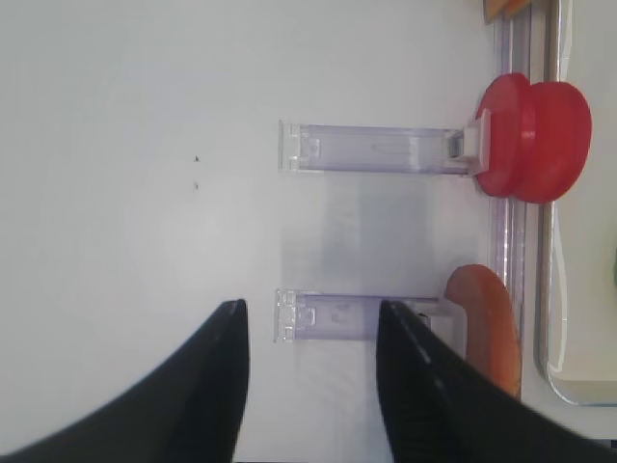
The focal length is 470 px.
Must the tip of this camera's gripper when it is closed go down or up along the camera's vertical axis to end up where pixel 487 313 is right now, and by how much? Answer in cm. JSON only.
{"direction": "down", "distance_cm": 3.1}

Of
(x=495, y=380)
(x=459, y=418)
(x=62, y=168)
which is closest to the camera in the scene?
(x=459, y=418)

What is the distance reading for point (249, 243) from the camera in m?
0.36

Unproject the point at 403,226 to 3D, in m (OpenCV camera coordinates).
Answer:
(0.073, 0.012, 0.366)

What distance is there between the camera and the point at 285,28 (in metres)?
0.36

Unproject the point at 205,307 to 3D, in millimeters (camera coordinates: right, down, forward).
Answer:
(-79, 73, 360)

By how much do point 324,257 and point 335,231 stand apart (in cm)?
2.2

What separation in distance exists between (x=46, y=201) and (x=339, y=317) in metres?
0.24

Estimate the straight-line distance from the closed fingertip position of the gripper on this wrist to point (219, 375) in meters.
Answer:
0.04

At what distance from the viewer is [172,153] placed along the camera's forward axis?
0.36m

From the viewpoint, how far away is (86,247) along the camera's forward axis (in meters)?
0.36

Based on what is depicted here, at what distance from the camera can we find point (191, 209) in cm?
36.0

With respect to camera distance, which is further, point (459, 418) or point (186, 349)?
point (186, 349)

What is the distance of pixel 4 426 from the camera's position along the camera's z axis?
35.5 cm

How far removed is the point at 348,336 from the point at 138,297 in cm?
16.2

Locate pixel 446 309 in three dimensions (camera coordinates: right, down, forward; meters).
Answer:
(0.098, 0.070, 0.339)

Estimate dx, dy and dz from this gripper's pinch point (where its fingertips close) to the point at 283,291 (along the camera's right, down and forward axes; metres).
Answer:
(-0.021, 0.034, 0.241)

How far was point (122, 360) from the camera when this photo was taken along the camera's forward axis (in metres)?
0.36

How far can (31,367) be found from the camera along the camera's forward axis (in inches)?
14.00

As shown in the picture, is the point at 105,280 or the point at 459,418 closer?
the point at 459,418

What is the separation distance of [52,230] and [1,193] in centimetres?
4.6

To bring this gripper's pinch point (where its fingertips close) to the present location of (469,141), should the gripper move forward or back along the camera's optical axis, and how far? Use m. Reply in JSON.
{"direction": "forward", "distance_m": 0.203}

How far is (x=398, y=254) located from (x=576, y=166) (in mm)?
135

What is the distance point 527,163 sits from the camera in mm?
294

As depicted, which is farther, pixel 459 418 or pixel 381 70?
pixel 381 70

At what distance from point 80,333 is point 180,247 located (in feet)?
0.32

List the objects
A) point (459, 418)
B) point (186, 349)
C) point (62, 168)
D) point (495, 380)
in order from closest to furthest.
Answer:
point (459, 418)
point (186, 349)
point (495, 380)
point (62, 168)
